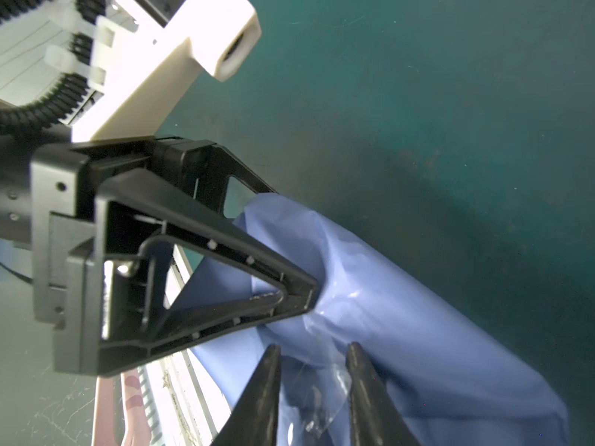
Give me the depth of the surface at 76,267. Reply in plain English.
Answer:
Along the camera's viewing axis, the surface at 76,267 is 7.8 centimetres out.
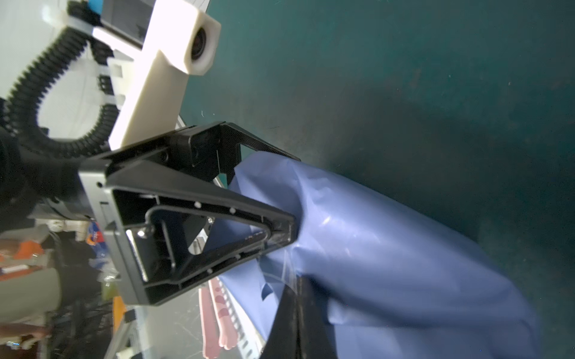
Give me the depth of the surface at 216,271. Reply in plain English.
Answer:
Along the camera's viewing axis, the surface at 216,271 is 10.3 centimetres out.
